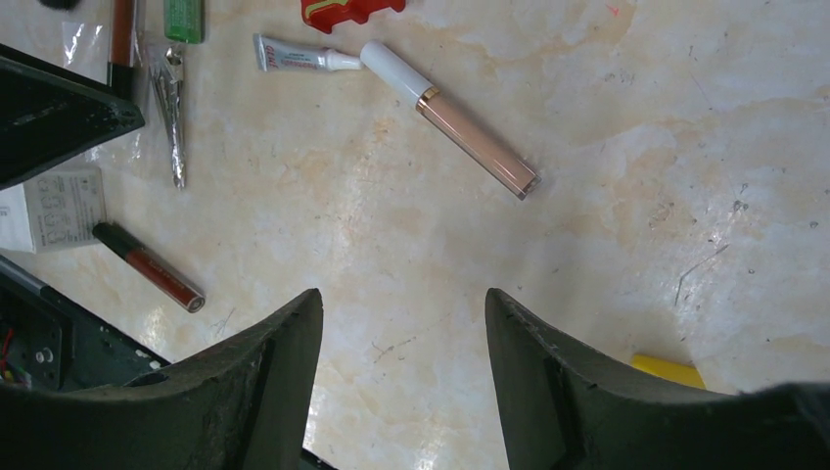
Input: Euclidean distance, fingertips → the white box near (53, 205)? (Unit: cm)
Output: 28.3 cm
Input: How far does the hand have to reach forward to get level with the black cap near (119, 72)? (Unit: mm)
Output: 181 mm
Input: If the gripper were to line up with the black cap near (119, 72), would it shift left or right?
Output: left
